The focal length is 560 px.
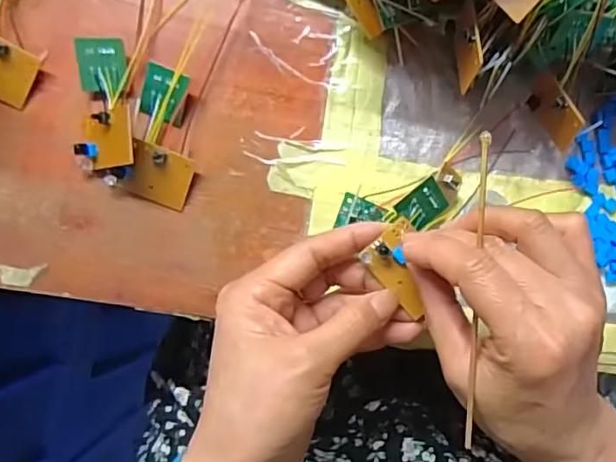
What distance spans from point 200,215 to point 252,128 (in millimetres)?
59

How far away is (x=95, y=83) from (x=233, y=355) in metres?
0.188

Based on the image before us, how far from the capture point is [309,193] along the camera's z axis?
344mm

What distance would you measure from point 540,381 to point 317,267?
0.386ft

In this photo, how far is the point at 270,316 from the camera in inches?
10.25

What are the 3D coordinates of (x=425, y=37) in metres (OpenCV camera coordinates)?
(0.074, -0.116, 0.339)

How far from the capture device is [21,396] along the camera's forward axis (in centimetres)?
59.3

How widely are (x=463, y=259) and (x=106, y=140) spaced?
0.709 ft

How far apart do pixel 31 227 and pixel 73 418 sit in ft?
1.444

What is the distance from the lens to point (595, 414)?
236mm

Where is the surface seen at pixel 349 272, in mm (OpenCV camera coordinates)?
(24, 22, 287)

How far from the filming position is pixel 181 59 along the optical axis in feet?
1.121

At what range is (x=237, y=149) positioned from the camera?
35.0cm

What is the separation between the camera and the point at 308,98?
34.8 centimetres

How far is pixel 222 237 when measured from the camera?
34.6 cm

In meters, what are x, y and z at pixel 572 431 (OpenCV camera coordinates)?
(0.118, 0.090, 0.229)

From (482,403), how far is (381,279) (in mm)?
78

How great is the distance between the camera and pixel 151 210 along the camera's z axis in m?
0.351
